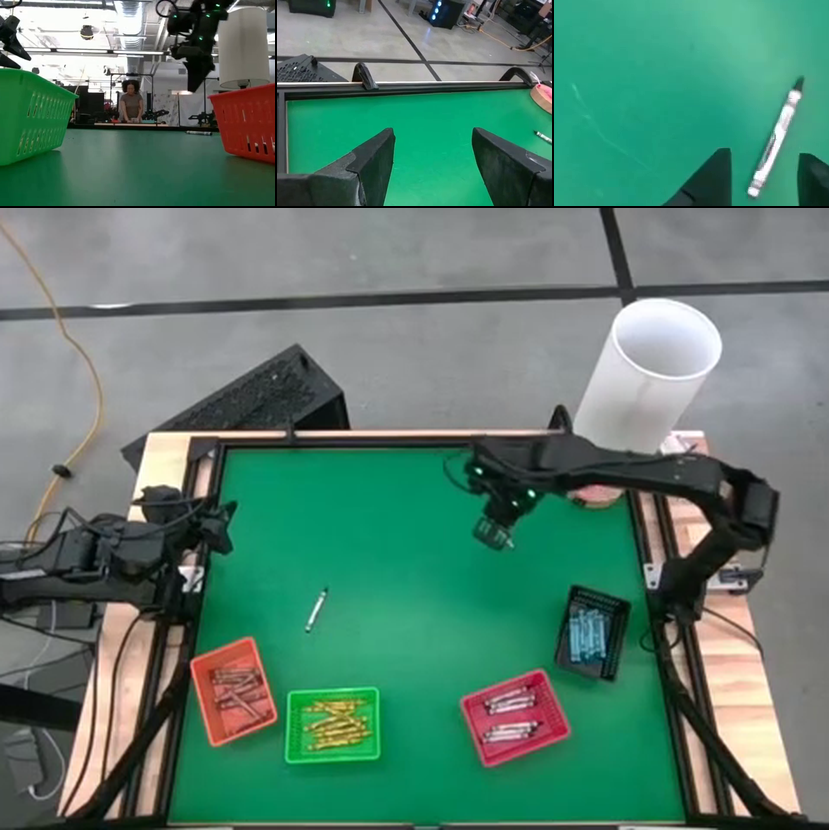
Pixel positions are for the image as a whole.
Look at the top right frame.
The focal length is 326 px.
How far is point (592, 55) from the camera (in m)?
0.217
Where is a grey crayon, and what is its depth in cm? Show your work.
Pixel: (776, 140)
Opposite edges: (751, 197), (803, 77)
Apparent size = √((803 - 751)² + (197 - 77)²) = 131 px
Physical size ≈ 8.6 cm
Distance from the camera = focal length × physical size / apparent size = 326 × 8.6 / 131 = 21.4 cm
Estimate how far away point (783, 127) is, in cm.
21.4
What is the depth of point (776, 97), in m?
0.214
